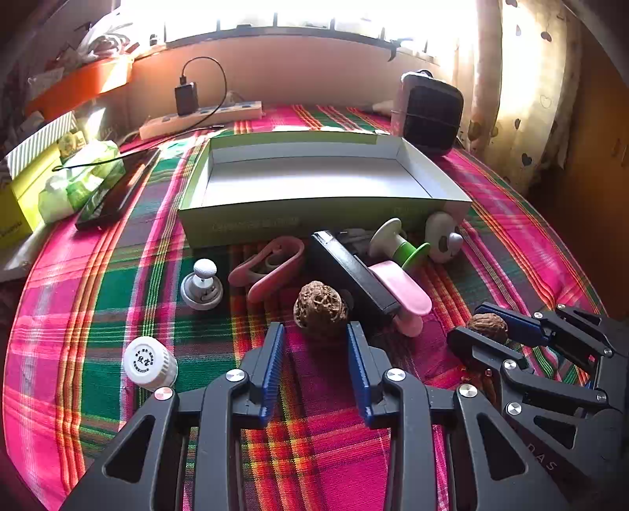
How far away from the viewer does pixel x=352, y=462 sit? 87mm
How far is the heater at x=433, y=113 located from the phone at x=118, y=189? 442mm
What is the depth value of the heater at x=433, y=113? 283mm
Which one is less deep in the scene, the phone at x=118, y=189 or the empty green-and-white box at x=314, y=219? the empty green-and-white box
how far away is the white cap at x=147, y=362 from the green spool at x=396, y=243 162mm
Tell me the distance between pixel x=399, y=320 and the empty green-and-white box at x=314, y=219. 86mm
